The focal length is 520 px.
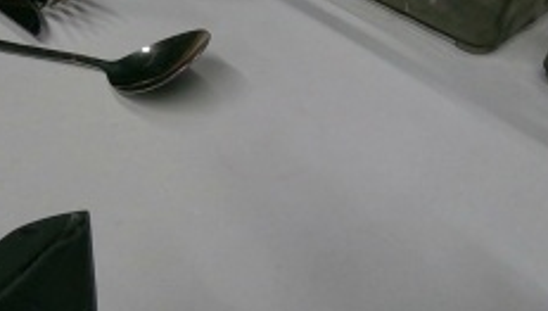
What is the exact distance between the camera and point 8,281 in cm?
6.1

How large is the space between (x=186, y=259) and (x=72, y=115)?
86 mm

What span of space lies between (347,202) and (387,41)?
0.094 meters

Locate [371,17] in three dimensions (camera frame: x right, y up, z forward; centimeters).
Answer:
(4.5, 6.3, 24.2)

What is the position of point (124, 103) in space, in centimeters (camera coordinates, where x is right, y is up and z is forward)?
(-5.9, 2.0, 20.8)

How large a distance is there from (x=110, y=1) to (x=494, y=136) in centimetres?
19.3

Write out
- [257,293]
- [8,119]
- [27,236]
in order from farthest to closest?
[8,119] → [257,293] → [27,236]

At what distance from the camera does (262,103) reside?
20.4 centimetres

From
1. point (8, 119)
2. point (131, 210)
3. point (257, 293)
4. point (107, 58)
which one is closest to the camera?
point (257, 293)

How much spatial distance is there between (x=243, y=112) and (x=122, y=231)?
66 mm

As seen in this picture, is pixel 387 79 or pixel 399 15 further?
pixel 399 15

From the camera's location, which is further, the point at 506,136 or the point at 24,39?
the point at 24,39

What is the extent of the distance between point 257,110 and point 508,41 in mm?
115

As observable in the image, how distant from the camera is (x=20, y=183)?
7.05 inches

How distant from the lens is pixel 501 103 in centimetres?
19.7

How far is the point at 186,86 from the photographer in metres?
0.213

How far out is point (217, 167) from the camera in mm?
180

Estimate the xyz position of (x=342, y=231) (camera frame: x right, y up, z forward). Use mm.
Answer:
(21, -24, 159)

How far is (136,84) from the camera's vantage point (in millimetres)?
204

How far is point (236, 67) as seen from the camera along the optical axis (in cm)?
22.0

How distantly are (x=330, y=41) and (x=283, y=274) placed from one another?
0.120m

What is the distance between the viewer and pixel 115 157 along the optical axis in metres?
0.186
